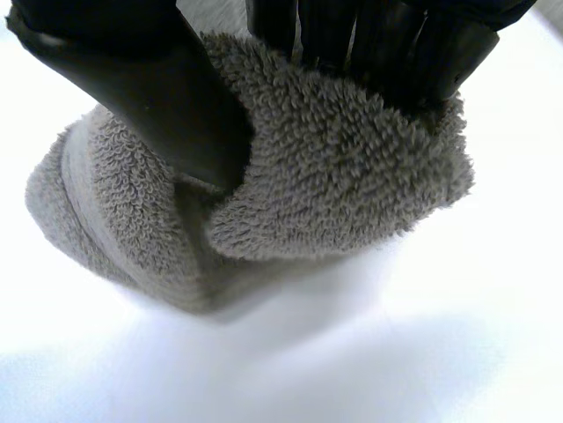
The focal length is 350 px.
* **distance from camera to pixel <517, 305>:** 32.5 centimetres
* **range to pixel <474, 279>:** 33.3 centimetres
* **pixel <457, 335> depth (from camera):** 31.3 centimetres
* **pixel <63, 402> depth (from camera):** 27.1 centimetres
